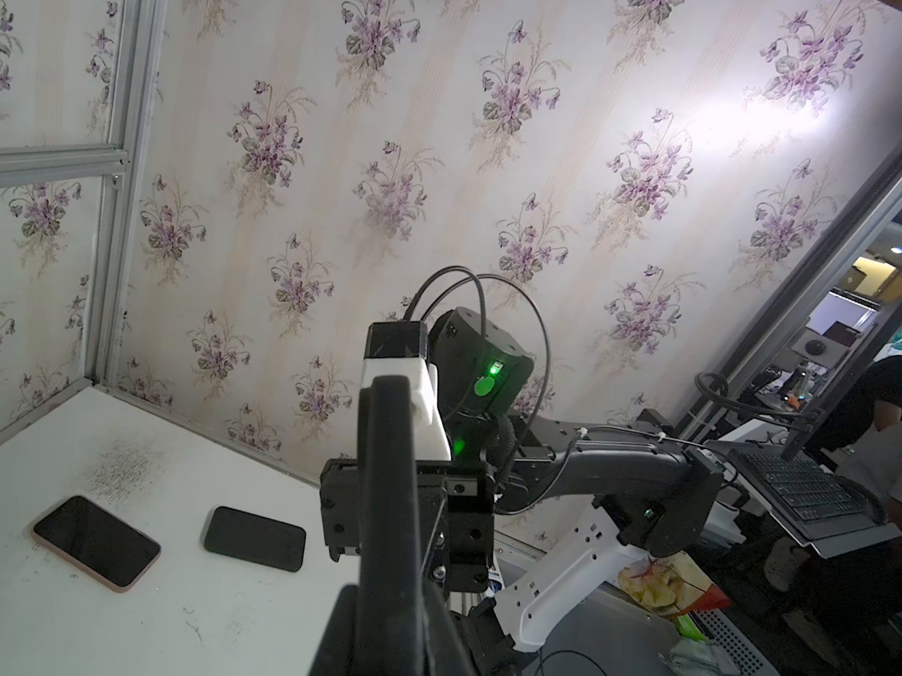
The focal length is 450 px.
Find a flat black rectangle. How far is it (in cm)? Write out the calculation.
Position in the image: (255, 538)
Edge pixels: (206, 526), (304, 550)
Apparent size = sqrt((304 - 206)**2 + (550 - 526)**2) = 101 px
Physical size ~ 15.4 cm
Depth = focal length * physical size / apparent size = 450 * 15.4 / 101 = 68.6 cm
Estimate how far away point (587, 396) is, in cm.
80.5
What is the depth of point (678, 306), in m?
0.724
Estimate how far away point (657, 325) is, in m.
0.740
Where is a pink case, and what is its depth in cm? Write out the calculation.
Position in the image: (98, 541)
Edge pixels: (49, 512), (144, 572)
Apparent size = sqrt((144 - 49)**2 + (572 - 512)**2) = 112 px
Physical size ~ 15.2 cm
Depth = focal length * physical size / apparent size = 450 * 15.2 / 112 = 61.1 cm
